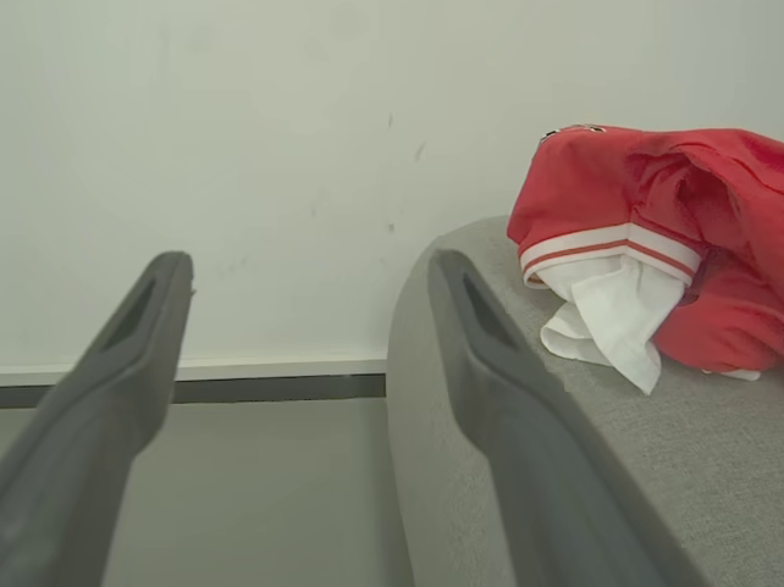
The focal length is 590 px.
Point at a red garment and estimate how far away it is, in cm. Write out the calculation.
Position in the image: (783, 226)
Edge pixels: (721, 371), (756, 134)
Span in the image = sqrt((756 - 721)^2 + (371 - 134)^2) = 240 px
Real span ≈ 12.0 cm
Distance from the camera = focal length * real span / span in the image = 590 * 12.0 / 240 = 29.5 cm
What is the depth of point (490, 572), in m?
0.30
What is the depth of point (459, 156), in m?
0.65
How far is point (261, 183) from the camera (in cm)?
66.4
